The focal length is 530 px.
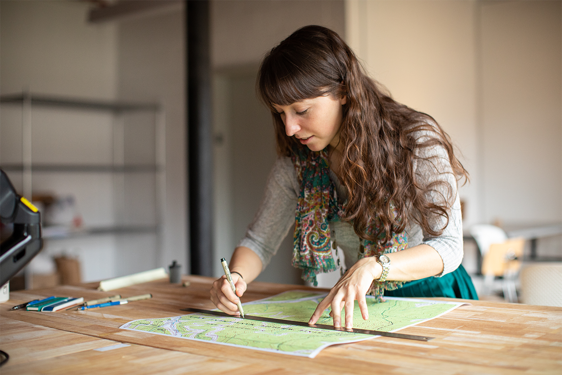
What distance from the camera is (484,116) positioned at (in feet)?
18.6

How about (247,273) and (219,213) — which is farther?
(219,213)

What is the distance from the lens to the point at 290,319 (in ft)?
4.11

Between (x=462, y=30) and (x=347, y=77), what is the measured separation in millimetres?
4472

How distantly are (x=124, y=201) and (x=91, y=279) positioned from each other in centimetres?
76

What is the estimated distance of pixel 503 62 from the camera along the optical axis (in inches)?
219

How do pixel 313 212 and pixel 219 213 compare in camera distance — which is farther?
pixel 219 213

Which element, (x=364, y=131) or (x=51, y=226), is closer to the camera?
(x=364, y=131)

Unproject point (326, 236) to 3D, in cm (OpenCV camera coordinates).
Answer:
(14, 15, 160)

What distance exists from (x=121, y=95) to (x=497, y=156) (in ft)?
12.8

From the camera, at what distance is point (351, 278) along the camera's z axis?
1.23 meters

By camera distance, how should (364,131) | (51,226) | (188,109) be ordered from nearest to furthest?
(364,131), (188,109), (51,226)

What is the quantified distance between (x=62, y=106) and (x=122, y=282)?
9.79ft

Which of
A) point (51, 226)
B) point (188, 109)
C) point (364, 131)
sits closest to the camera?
point (364, 131)

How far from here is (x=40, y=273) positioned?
414cm

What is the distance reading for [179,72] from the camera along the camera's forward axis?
4.57 metres

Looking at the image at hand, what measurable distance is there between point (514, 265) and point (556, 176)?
143cm

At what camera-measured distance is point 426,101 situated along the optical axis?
461cm

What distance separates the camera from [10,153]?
4.32 meters

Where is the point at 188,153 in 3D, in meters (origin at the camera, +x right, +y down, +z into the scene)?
(-0.62, -0.22, 3.52)

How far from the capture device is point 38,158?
456cm

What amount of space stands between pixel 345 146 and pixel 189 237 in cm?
221

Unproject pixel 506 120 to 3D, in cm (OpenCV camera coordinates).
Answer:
(237, -70, 555)
